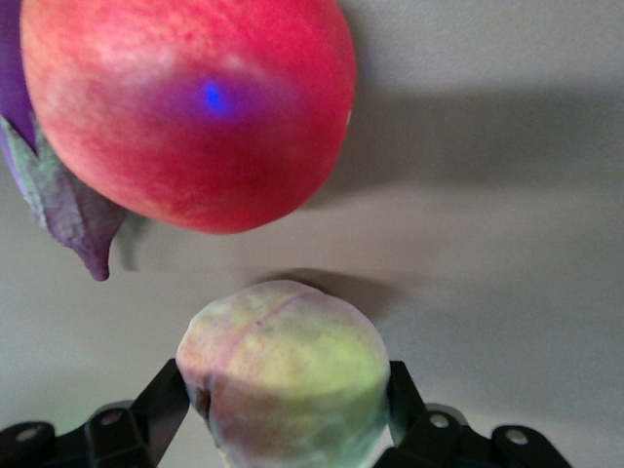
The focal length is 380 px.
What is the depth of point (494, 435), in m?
0.100
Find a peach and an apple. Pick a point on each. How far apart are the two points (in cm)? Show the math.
Peach: at (285, 366), depth ≈ 11.8 cm
Apple: at (200, 111), depth ≈ 7.2 cm
Gap in the image plane ≈ 6.6 cm
Depth gap = 11.8 − 7.2 = 4.6 cm
Total distance = √(gap in the image plane² + depth gap²) = √(6.6² + 4.6²) = 8.0 cm
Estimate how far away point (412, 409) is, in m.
0.116
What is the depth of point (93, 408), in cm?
25.9
